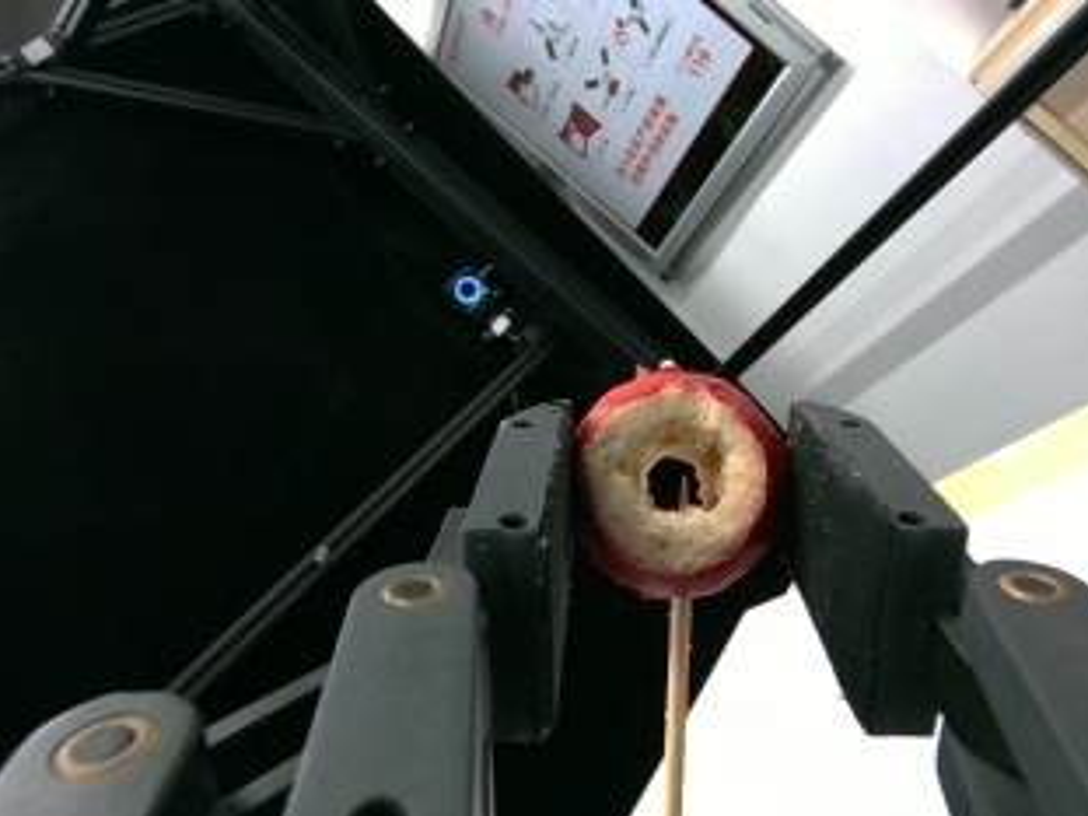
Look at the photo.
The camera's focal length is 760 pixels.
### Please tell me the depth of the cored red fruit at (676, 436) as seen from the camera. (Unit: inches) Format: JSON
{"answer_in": 3.7}

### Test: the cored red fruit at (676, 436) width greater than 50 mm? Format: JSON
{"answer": false}

